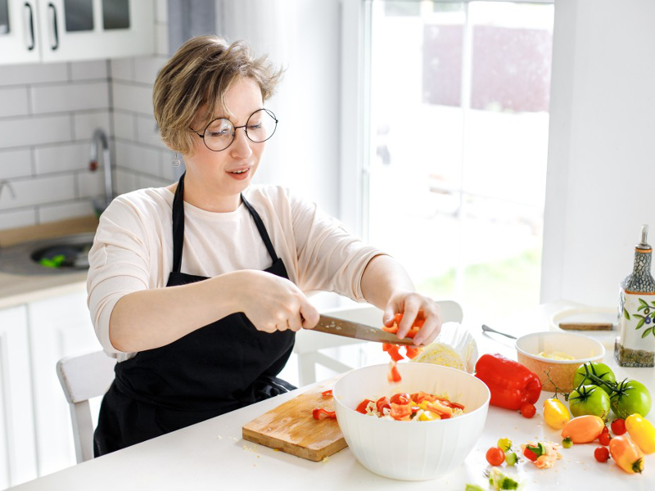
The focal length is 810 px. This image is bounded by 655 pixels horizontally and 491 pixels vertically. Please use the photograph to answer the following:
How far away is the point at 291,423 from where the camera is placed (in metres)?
1.37

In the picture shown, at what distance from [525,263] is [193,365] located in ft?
3.36

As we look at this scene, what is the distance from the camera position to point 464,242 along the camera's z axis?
2.37m

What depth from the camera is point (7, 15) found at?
2459 mm

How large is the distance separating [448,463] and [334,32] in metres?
1.73

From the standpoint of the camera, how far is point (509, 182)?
7.20 ft

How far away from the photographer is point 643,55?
1810mm

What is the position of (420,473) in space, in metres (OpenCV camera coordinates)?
(0.14, 0.34, 1.20)

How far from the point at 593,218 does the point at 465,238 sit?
0.45m

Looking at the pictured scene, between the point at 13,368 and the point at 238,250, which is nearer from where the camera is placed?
the point at 238,250

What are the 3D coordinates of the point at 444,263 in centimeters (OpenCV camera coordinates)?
(36, 6, 245)

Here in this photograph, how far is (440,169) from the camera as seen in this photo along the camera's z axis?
2.39 metres

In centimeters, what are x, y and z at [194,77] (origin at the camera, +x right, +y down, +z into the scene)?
(-26, -33, 157)

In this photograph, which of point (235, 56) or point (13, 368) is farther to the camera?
point (13, 368)

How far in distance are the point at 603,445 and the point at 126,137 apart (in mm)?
2231

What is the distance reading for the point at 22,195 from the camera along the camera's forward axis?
9.51 feet

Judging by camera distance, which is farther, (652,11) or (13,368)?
(13,368)

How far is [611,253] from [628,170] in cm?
21

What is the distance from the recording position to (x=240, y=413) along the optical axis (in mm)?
1454

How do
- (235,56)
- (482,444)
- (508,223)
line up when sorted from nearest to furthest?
(482,444) → (235,56) → (508,223)

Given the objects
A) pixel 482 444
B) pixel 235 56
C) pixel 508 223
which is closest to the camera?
pixel 482 444

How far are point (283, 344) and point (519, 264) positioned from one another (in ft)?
2.69

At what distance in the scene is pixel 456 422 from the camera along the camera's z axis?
117cm
